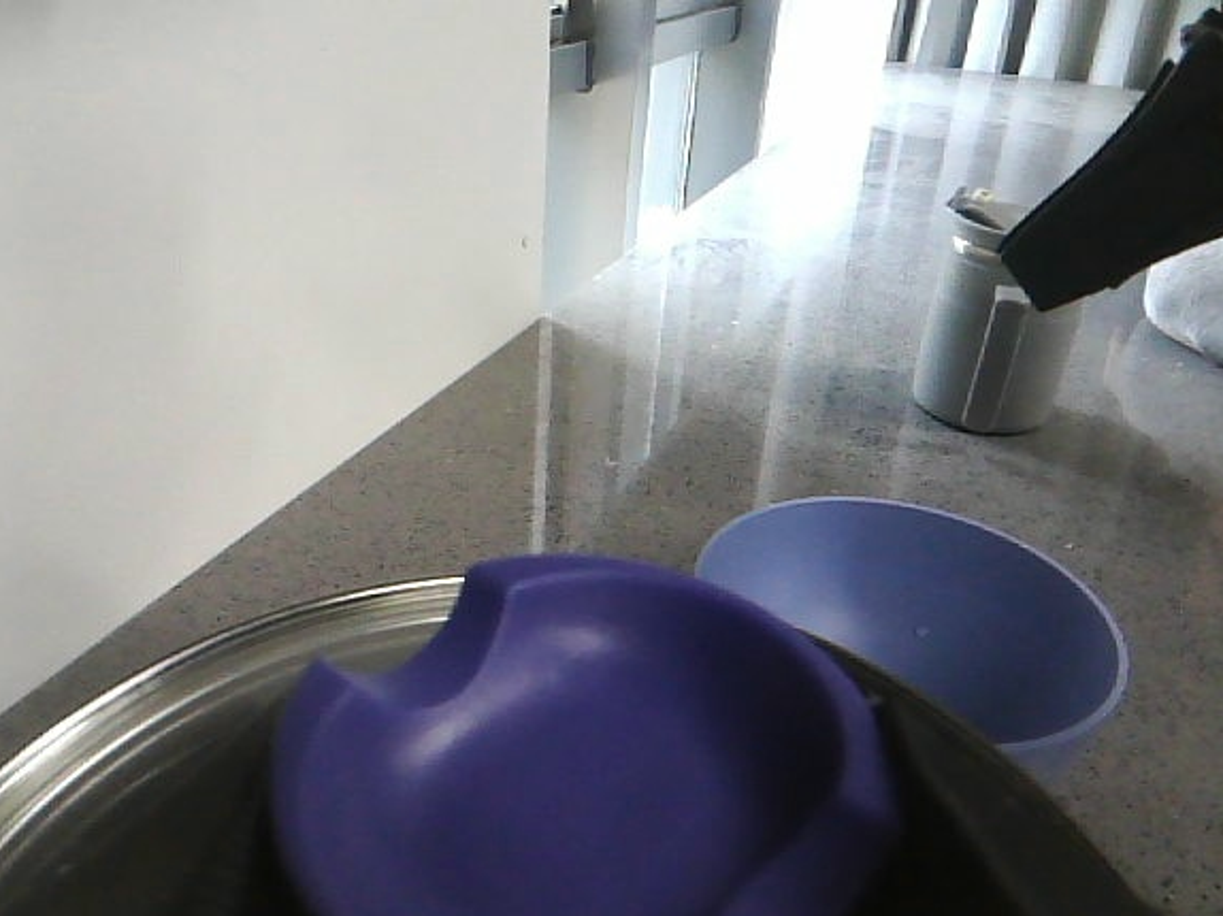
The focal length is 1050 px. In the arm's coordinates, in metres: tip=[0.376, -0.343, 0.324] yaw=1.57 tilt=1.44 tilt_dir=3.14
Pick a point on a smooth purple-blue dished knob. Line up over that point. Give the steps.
Smooth purple-blue dished knob: at (574, 810)
Spot straight below the gripper: (590, 767)
Gap right in the image: about -0.002 m
Gap up in the image: about -0.013 m
Image right, in the arm's axes = (cos(yaw), sin(yaw)) = (cos(1.57), sin(1.57)) = (0.001, 1.000)
Image up, in the arm's axes = (-sin(yaw), cos(yaw)) = (-1.000, 0.001)
Move = gap right * image right + gap up * image up = -0.002 * (0.001, 1.000) + (-0.013) * (-1.000, 0.001) = (0.013, -0.002) m
New position = tip + move = (0.376, -0.343) + (0.013, -0.002) = (0.389, -0.345) m
Length of the move = sqrt(0.013^2 + (-0.002)^2) = 0.013 m
Lined up before the move (within 0.02 m)? 0.013 < 0.02, so yes
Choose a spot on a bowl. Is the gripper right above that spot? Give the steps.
Bowl: at (912, 618)
Spot straight below the gripper: (590, 767)
Gap right in the image: about 0.143 m
Gap up in the image: about 0.275 m
Image right, in the arm's axes = (cos(yaw), sin(yaw)) = (cos(1.57), sin(1.57)) = (0.001, 1.000)
Image up, in the arm's axes = (-sin(yaw), cos(yaw)) = (-1.000, 0.001)
Move = gap right * image right + gap up * image up = 0.143 * (0.001, 1.000) + 0.275 * (-1.000, 0.001) = (-0.275, 0.143) m
New position = tip + move = (0.376, -0.343) + (-0.275, 0.143) = (0.101, -0.200) m
Length of the move = sqrt((-0.275)^2 + 0.143^2) = 0.310 m
Lined up (within 0.02 m)? 0.310 >= 0.02, so no
